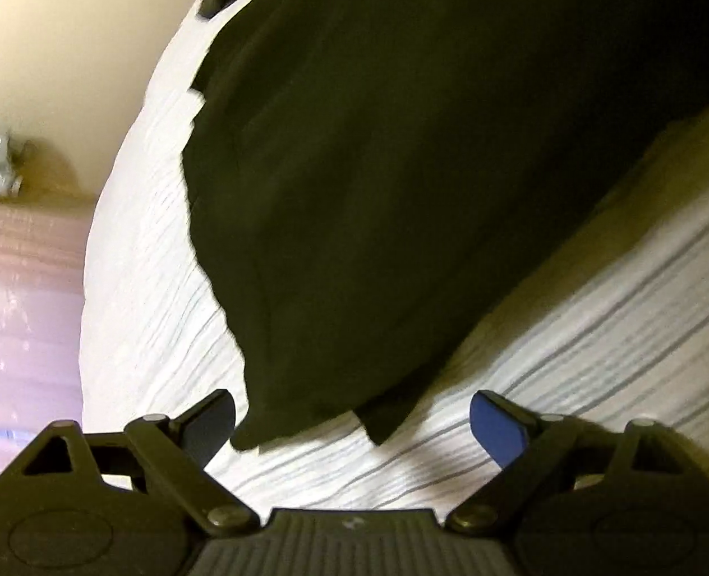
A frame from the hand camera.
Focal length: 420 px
Judging by eye, pixel column 630, row 376 is 0.107 metres from the camera.
From the camera, pixel column 170, row 3 is more distant than pixel column 630, row 477 by 1.386 metres.
Relative to the camera, pixel column 708, row 183 sits at a depth of 0.093 metres.
The camera is separated from pixel column 73, row 225 by 1.835 metres.
Seen from the camera, pixel column 163, row 116 lies at a depth of 0.817 metres.
